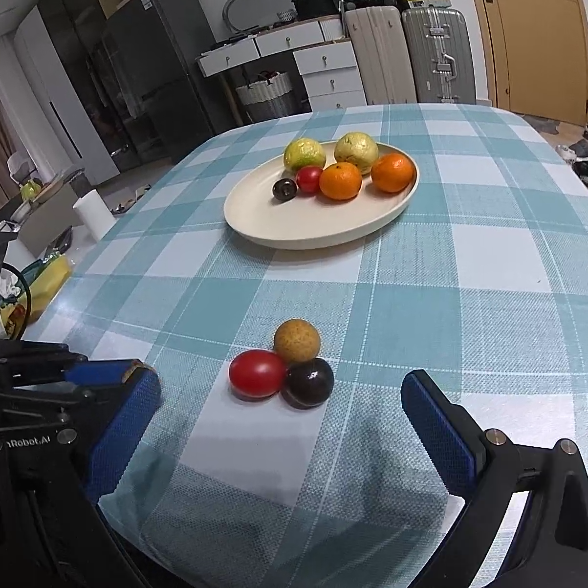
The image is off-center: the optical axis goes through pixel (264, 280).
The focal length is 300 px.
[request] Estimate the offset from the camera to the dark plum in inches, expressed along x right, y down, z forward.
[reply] (0.6, 1.9, 5.8)
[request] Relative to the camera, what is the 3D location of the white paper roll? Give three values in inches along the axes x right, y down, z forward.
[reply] (-18.0, -7.6, 24.0)
